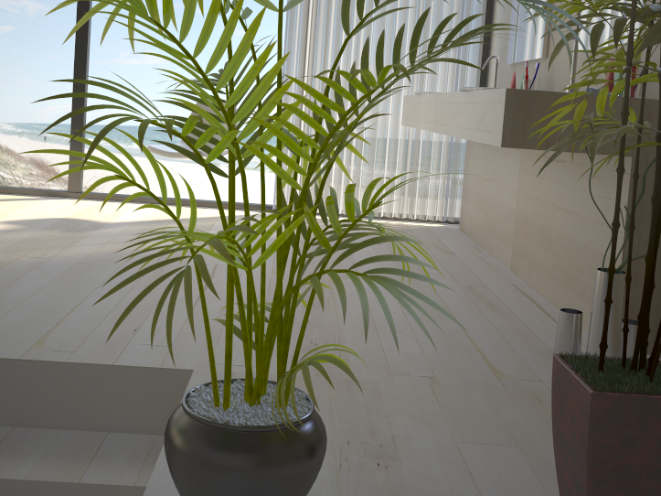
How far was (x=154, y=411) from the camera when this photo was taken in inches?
82.0

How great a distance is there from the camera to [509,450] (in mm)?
1736

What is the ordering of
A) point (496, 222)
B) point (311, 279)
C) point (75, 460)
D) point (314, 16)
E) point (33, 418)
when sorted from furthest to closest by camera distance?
point (314, 16), point (496, 222), point (33, 418), point (75, 460), point (311, 279)

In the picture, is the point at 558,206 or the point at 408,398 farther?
the point at 558,206

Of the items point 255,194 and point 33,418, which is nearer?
point 33,418

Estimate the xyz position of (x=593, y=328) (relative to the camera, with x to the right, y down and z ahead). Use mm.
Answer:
(725, 218, 2266)

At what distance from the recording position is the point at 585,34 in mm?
3237

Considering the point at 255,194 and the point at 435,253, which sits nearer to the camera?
the point at 435,253

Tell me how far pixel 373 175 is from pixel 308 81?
0.69 m

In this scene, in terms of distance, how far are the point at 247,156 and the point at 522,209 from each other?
2.54 metres

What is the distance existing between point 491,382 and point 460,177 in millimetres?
2916

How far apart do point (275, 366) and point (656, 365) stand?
1050mm

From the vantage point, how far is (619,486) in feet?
4.43

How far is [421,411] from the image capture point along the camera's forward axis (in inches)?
75.5

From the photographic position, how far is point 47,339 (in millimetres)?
2221

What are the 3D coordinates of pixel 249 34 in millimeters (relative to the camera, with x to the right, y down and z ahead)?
(-111, -290, 1078)

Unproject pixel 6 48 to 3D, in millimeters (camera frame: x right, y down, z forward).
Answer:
(-5617, -3455, 13742)

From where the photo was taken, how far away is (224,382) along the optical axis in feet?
4.22

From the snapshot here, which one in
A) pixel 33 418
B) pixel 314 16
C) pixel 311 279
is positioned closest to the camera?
pixel 311 279

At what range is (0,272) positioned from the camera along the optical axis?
9.64 ft

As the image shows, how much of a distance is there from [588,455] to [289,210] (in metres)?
0.62

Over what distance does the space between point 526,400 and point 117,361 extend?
1.03 m

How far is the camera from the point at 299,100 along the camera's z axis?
41.3 inches
